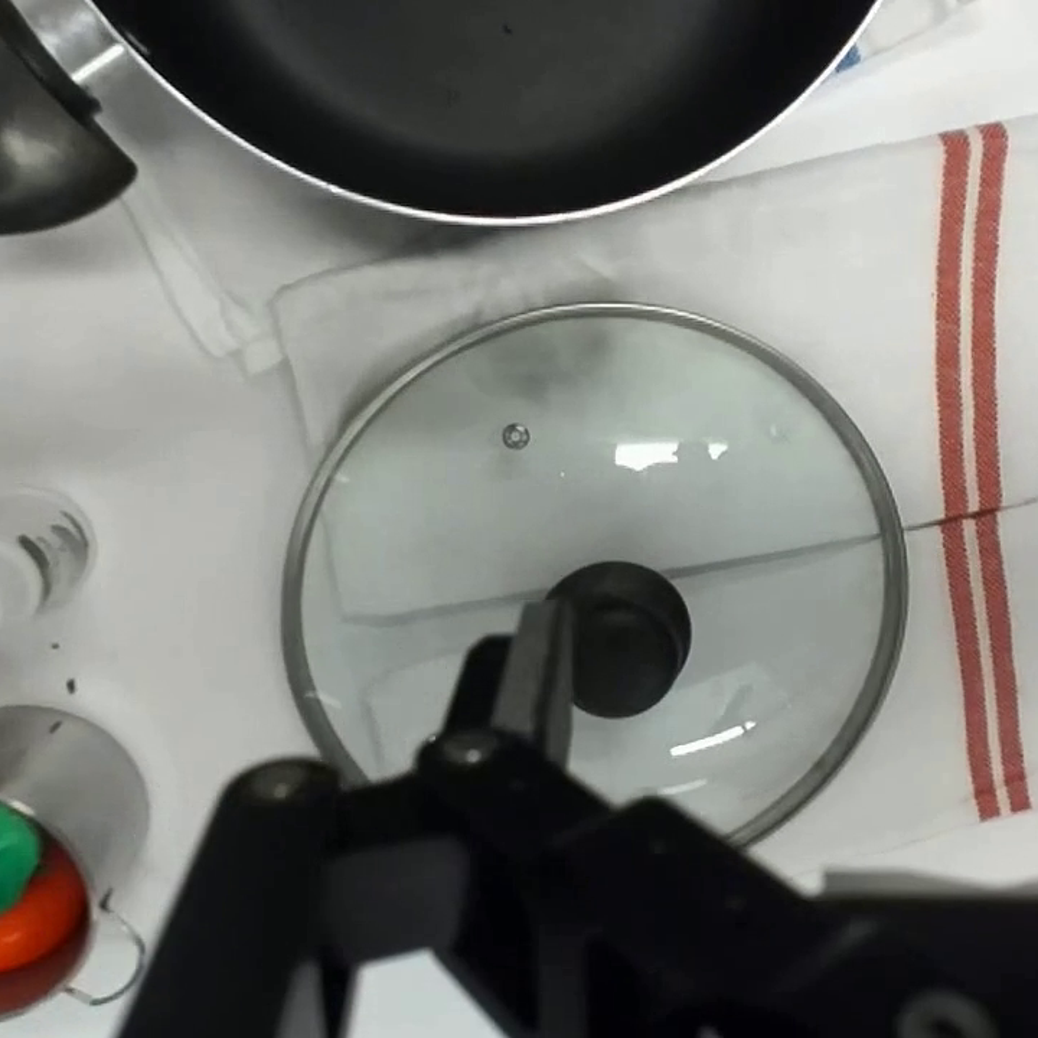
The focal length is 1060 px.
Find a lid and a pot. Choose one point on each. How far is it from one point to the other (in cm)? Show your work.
Lid: pixel (606, 434), depth: about 41.3 cm
Pot: pixel (23, 754), depth: about 38.3 cm
Gap across the image: about 24.0 cm
Depth gap = 41.3 - 38.3 = 3.0 cm
Straight-line distance = sqrt(gap across the image^2 + depth gap^2) = sqrt(24.0^2 + 3.0^2) = 24.2 cm
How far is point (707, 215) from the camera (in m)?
0.402
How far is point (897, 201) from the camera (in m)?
0.408
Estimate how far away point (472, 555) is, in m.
0.418
